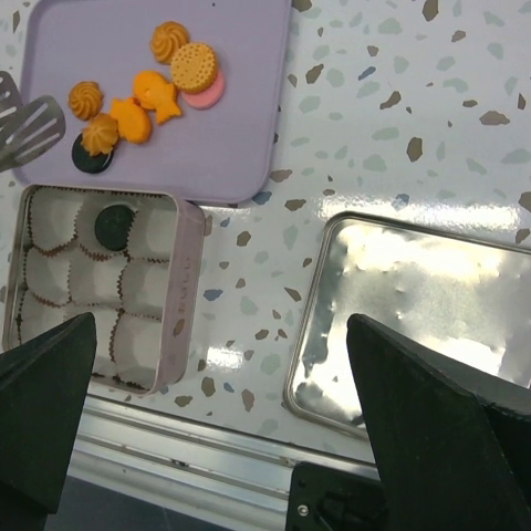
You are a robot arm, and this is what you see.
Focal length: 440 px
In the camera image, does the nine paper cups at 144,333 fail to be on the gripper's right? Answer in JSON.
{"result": "yes"}
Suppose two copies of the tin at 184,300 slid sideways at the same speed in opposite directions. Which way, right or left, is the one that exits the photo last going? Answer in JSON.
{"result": "right"}
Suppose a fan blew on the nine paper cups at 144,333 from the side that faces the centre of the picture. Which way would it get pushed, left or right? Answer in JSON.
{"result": "left"}
